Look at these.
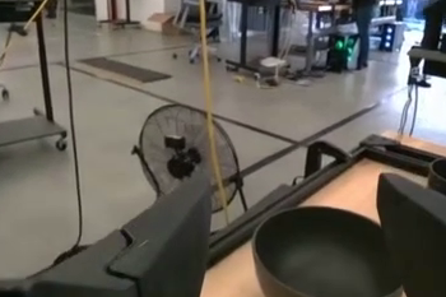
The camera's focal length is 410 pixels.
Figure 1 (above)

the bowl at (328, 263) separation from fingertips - 37.4 centimetres.
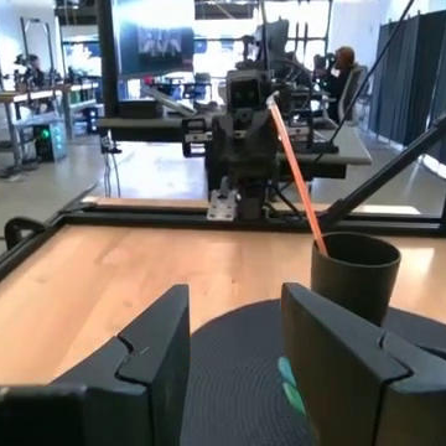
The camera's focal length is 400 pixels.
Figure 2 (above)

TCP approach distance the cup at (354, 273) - 20.4 centimetres.
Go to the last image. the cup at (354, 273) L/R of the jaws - Right.
